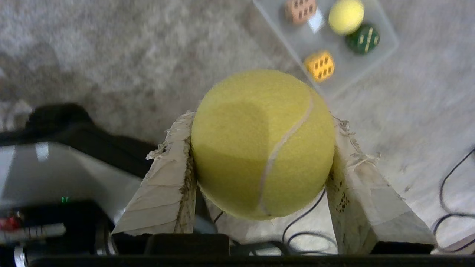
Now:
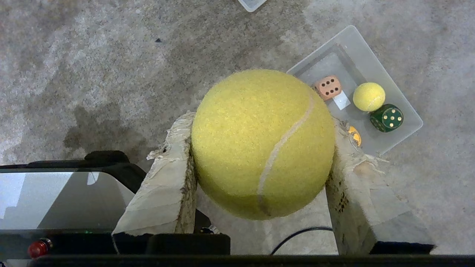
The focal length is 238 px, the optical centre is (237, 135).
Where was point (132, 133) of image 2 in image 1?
[79, 78]
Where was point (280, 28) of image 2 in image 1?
out of view
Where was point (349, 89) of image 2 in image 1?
[324, 6]
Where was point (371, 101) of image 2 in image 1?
[348, 23]
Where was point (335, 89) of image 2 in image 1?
[309, 7]
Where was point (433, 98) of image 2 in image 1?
[412, 11]
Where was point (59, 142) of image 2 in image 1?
out of view
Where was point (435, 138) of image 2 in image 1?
[407, 57]
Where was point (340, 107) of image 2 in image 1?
[314, 30]
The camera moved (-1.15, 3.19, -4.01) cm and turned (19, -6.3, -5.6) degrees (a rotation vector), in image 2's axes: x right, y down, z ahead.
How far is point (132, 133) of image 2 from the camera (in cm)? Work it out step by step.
Same point in image 1: (79, 78)
Lens distortion: small
With the camera's turn undone = (79, 78) rotated by (-19, 6.3, 5.6) degrees = (120, 146)
Shift in y = 146 - 133 = 13 px
Pixels from centre = 146 - 135 = 11 px
Depth = (focal length * move down - pixels from centre * move ahead) / shift = (238 * 3.19 - 11 * (-4.01)) / 13 = (759.22 - (-44.11)) / 13 = 803.33 / 13 = 61.8 cm
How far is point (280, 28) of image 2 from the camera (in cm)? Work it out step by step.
Same point in image 1: out of view, so can't triangulate
Estimated depth ~ 57.7 cm
